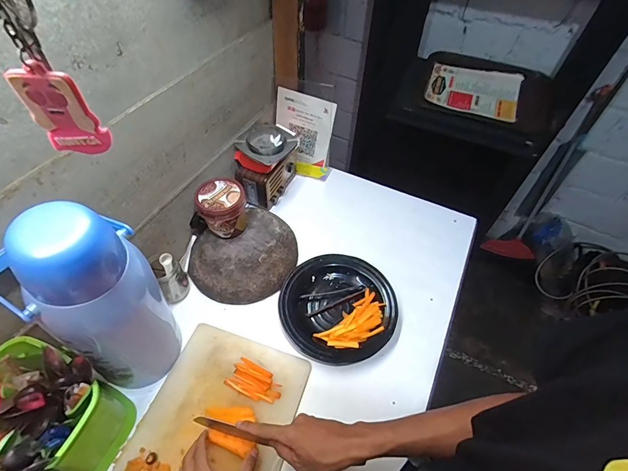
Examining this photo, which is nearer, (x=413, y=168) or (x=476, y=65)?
(x=476, y=65)

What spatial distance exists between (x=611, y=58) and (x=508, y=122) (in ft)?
1.089

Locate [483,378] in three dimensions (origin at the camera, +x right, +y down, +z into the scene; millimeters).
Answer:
(732, 615, 1456)

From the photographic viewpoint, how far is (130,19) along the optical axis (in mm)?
440

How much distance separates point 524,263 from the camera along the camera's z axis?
1692 mm

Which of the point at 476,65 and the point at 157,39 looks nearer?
the point at 157,39

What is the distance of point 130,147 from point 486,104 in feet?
3.681

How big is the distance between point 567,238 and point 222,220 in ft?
5.492

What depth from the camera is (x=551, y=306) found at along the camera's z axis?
163.9cm

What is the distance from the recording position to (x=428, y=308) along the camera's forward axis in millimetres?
693

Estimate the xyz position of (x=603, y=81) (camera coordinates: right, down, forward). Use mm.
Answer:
(987, -526, 1153)

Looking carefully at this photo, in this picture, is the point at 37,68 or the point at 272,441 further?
the point at 272,441

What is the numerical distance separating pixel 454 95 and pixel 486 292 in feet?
3.383

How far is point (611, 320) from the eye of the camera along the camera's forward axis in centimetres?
151.7

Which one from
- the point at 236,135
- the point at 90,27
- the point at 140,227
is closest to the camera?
the point at 90,27

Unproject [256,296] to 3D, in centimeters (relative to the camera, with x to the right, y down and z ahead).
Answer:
(-11.4, 12.2, 67.5)

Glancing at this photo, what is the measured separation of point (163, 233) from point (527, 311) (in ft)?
5.725

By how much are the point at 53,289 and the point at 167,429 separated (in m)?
0.331

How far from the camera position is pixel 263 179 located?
77.3 centimetres

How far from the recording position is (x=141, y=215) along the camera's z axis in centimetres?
58.4

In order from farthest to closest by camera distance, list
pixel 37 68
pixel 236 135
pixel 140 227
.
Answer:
pixel 236 135 → pixel 140 227 → pixel 37 68

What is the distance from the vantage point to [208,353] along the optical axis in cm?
61.3

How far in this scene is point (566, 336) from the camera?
160.7cm
